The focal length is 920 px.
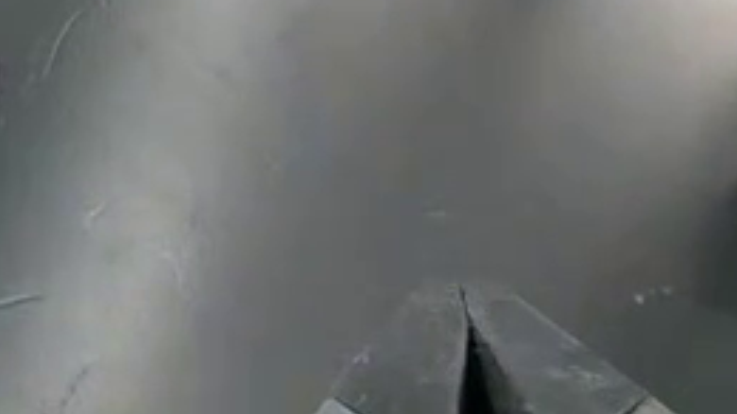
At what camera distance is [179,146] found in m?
0.28

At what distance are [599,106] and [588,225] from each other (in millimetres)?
56

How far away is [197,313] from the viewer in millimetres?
261

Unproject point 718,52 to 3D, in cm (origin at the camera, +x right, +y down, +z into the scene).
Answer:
(15.6, -6.9, 40.3)

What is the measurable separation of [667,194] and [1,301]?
24.0cm

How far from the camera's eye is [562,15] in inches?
14.74

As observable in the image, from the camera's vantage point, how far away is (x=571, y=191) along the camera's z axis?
0.33 m

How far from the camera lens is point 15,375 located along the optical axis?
0.775 feet

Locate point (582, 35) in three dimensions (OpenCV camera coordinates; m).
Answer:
(0.088, -0.071, 0.374)

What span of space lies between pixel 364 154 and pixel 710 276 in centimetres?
14.1

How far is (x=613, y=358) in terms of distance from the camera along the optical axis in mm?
309

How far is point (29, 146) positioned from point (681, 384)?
22.4cm

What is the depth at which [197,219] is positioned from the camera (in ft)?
0.90

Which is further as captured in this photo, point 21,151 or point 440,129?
point 440,129

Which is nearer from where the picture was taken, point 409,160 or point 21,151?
point 21,151

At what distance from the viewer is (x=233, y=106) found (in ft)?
0.97

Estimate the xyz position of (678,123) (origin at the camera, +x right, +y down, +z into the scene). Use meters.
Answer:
(0.127, -0.034, 0.373)

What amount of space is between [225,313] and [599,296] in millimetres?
132

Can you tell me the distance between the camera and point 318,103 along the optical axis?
309 millimetres

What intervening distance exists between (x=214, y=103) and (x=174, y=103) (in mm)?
13
